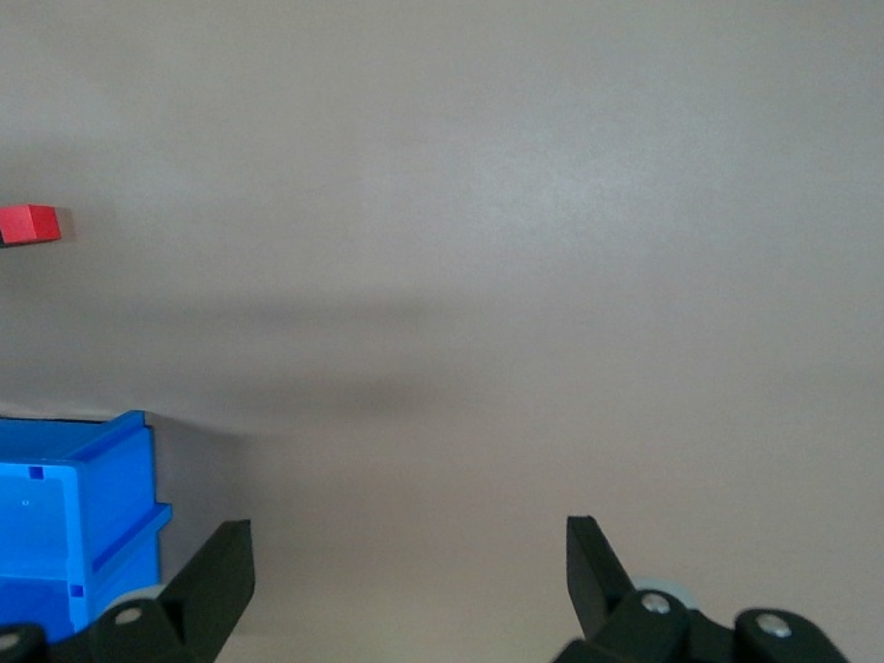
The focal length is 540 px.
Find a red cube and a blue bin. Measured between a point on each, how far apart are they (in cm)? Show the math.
Red cube: pixel (25, 224), depth ≈ 54.3 cm
Blue bin: pixel (80, 514), depth ≈ 48.4 cm
Offset in the image plane ≈ 29.4 cm
Depth offset = 54.3 - 48.4 = 5.9 cm
Straight-line distance = sqrt(offset in the image plane^2 + depth offset^2) = sqrt(29.4^2 + 5.9^2) = 30.0 cm
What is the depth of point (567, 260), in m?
0.563
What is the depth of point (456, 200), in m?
0.557
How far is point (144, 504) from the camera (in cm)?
61.1
